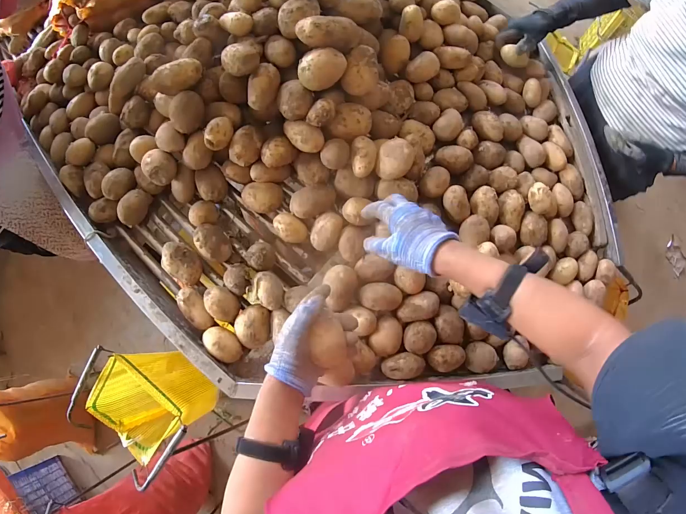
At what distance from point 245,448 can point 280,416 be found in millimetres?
57

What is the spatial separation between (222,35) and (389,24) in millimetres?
323

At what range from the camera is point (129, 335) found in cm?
134.7

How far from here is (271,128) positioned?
21.07 inches

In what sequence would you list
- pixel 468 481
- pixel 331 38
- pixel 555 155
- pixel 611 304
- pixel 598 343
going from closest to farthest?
pixel 468 481, pixel 598 343, pixel 331 38, pixel 555 155, pixel 611 304

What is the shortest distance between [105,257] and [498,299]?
58.3 cm

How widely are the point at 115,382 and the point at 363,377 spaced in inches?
23.40

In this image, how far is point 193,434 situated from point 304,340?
4.003 ft

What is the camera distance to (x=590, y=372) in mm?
260

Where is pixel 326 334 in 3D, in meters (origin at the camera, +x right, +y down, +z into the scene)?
(-0.020, 0.091, 0.393)

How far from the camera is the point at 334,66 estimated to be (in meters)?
0.433

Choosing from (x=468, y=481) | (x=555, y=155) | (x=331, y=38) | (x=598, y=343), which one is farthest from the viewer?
(x=555, y=155)

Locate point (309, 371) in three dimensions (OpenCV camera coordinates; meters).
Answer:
(-0.039, 0.136, 0.390)

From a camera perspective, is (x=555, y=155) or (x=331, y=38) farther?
(x=555, y=155)

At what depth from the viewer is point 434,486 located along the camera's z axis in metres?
0.173

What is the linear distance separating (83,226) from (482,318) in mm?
647

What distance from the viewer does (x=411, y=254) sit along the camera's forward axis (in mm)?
390

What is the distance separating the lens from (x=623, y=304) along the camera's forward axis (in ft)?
2.050

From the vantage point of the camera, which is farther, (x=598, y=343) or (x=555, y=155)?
(x=555, y=155)

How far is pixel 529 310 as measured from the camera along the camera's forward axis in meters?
0.307

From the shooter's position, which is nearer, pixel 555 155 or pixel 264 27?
pixel 264 27

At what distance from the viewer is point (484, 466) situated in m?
0.168

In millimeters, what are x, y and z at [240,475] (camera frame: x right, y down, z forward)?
(-112, 235, 303)
